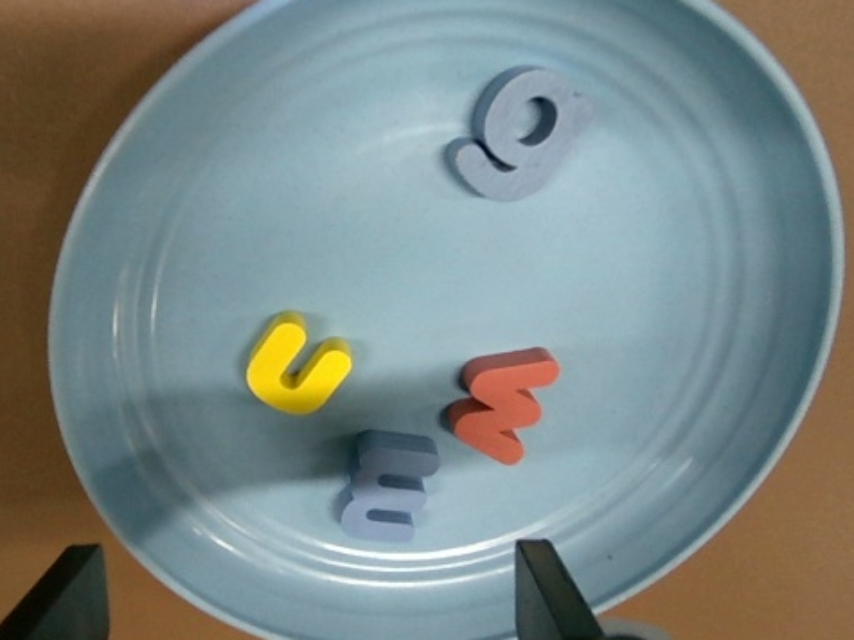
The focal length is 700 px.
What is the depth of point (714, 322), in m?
0.197
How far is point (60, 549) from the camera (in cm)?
21.0
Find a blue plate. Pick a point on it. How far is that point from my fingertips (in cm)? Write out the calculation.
Where the fingertips would meet: at (311, 550), depth ≈ 16.4 cm
Blue plate: at (714, 97), depth ≈ 16.4 cm
Ahead = object depth − fingertip depth = 16.4 − 16.4 = 0.0 cm
Right of the fingertips ≈ 9.6 cm
Down from the fingertips ≈ -10.7 cm
Distance = √(ahead² + right² + down²) = √(0.0² + 9.6² + (-10.7)²) = 14.4 cm
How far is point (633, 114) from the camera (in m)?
0.171
